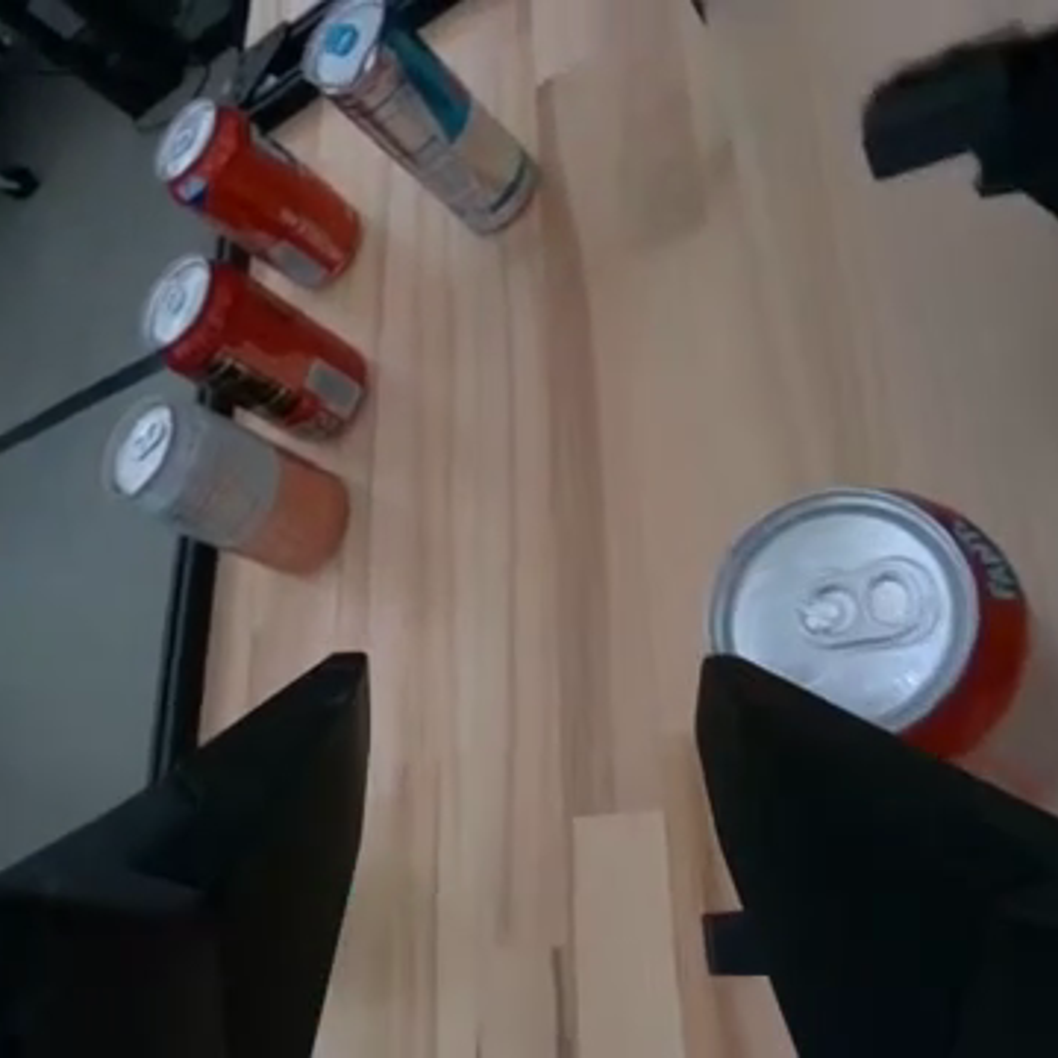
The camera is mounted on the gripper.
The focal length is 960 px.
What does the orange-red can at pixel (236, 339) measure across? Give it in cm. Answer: Approximately 6.1 centimeters.
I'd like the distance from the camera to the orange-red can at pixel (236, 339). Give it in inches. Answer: I'd estimate 19.5 inches.
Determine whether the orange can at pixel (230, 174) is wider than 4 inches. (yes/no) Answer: No
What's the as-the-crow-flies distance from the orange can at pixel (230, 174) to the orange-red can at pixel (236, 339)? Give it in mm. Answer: About 119 millimeters apart.
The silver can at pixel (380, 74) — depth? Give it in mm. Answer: Maybe 450 millimeters.
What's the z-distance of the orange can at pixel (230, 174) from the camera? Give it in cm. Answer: Estimated at 54.7 centimeters.
